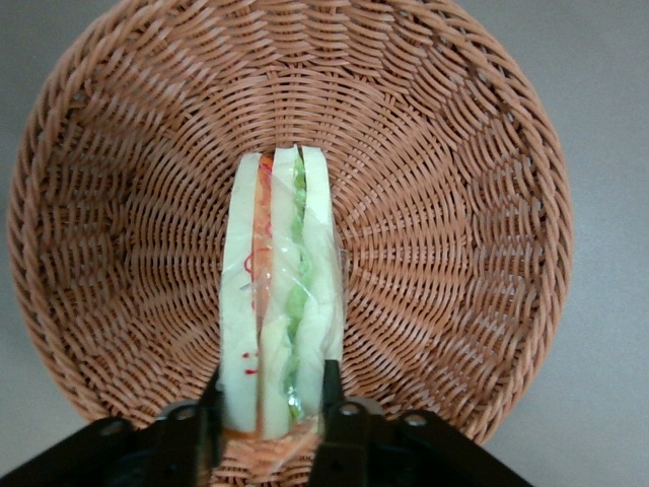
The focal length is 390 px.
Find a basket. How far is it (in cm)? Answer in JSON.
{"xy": [429, 124], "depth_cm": 23.3}
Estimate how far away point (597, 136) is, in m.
0.239
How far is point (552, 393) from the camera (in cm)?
26.7
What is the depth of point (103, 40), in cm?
18.7
